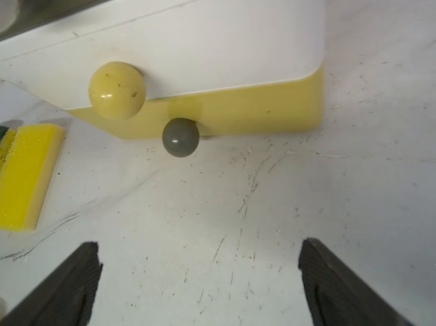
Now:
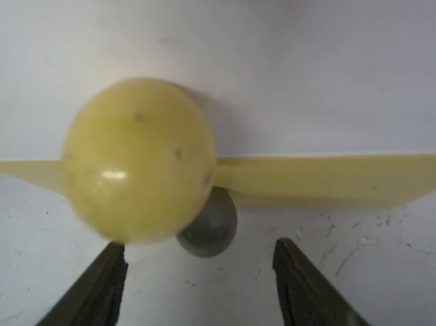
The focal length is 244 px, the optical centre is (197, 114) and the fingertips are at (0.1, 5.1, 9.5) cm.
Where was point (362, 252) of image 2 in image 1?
[286, 159]
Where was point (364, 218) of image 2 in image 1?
[292, 139]
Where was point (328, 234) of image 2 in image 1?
[267, 149]
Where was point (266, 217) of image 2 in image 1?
[230, 141]
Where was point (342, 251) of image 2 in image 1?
[273, 159]
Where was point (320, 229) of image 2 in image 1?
[262, 147]
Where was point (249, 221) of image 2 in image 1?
[219, 144]
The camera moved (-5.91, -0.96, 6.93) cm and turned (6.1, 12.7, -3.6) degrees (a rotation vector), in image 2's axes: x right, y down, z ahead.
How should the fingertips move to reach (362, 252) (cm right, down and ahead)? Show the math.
Match in image 1: (286, 159)
Lens distortion: small
With the camera's turn undone = (286, 159) rotated by (-6.1, -12.7, 3.6) degrees = (226, 187)
Disparity in x = 226 - 362 = -136 px
Pixels from centre = 226 - 197 = 29 px
Depth = (focal length * move right - pixels from centre * move ahead) / disparity = (244 * (-5.91) - 29 * 6.93) / (-136) = (-1442.04 - 200.97) / (-136) = -1643.01 / (-136) = 12.1 cm
Right of the camera: about 8.2 cm
Down from the camera: about 6.4 cm
Offset = (right, down, depth) - fingertips = (8.2, 6.4, 12.1) - (0.1, 5.1, 9.5) = (8.1, 1.3, 2.6) cm
Between the fingers? no
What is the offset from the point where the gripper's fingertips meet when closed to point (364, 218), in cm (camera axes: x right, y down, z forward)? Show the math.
Match in image 1: (292, 139)
Lens distortion: small
With the camera's turn undone = (292, 139) rotated by (-6.1, -12.7, 3.6) degrees = (232, 168)
Disparity in x = 232 - 364 = -132 px
Pixels from centre = 232 - 197 = 35 px
Depth = (focal length * move right - pixels from centre * move ahead) / disparity = (244 * (-5.91) - 35 * 6.93) / (-132) = (-1442.04 - 242.55) / (-132) = -1684.59 / (-132) = 12.8 cm
Right of the camera: about 8.9 cm
Down from the camera: about 5.1 cm
Offset = (right, down, depth) - fingertips = (8.9, 5.1, 12.8) - (0.1, 5.1, 9.5) = (8.8, 0.0, 3.3) cm
Between the fingers? no
